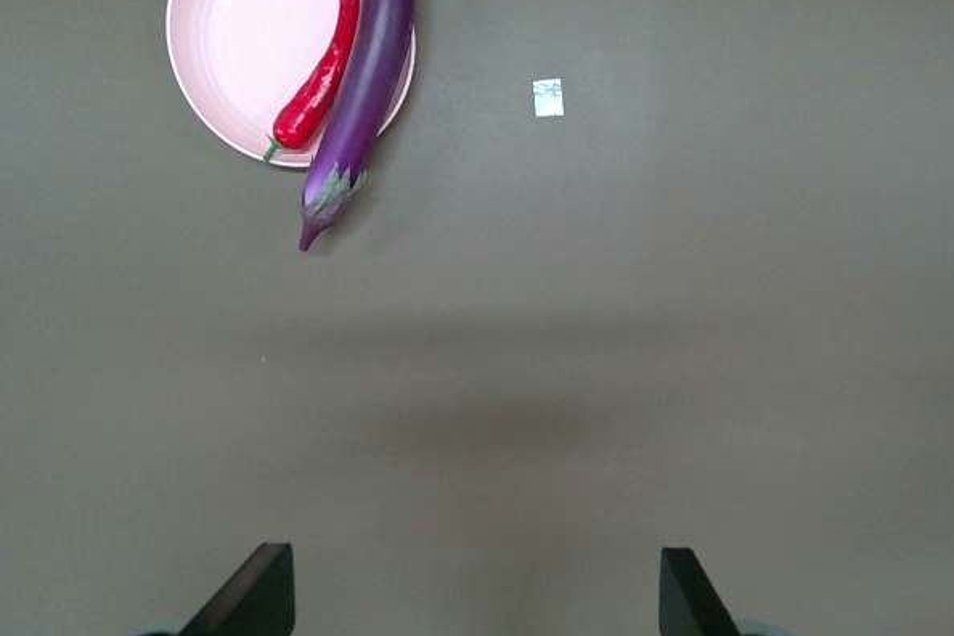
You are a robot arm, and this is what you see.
The fingertips would draw level with the red chili pepper after a forward move of 0.35 metres.
The in-plane displacement between the gripper axis and the purple eggplant amounts to 0.10 metres to the left and 0.23 metres up.
For alignment with the red chili pepper, the direction of travel is left.
The gripper's vertical error to the red chili pepper, expressed in its own frame, is 0.20 metres up.
